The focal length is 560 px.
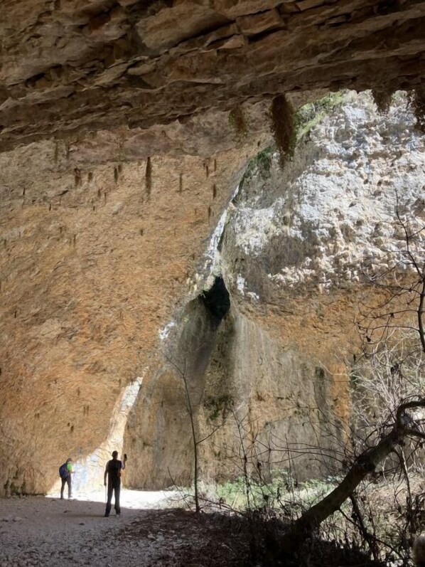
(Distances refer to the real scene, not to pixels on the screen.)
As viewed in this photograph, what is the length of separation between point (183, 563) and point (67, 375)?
1003cm

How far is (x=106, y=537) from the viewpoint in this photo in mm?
7734

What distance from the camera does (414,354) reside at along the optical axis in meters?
11.7

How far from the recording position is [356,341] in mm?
12938

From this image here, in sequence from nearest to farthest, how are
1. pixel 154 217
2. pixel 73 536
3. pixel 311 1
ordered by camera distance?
pixel 311 1 < pixel 73 536 < pixel 154 217

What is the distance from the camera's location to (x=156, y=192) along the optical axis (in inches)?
454

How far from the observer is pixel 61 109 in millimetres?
5246

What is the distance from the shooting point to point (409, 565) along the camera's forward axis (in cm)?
482

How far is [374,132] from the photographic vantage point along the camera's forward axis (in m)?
12.3

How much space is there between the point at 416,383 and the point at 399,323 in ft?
14.5

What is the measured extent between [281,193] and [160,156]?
207 inches

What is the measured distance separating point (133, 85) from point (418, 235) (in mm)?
8011

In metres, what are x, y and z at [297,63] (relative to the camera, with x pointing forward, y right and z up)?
(4.61, 0.70, 1.81)

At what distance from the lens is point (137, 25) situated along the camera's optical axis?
401cm

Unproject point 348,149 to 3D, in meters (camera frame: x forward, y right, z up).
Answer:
(12.52, 3.04, 3.00)

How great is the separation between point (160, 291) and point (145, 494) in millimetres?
5867

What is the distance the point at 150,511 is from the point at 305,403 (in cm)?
504

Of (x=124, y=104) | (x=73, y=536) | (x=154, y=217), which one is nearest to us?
(x=124, y=104)

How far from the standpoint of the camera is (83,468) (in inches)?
658

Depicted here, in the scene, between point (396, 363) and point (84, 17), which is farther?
point (396, 363)

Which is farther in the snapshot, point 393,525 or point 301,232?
point 301,232

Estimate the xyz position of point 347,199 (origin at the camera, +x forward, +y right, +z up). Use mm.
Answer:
(12266, 2949, 1837)
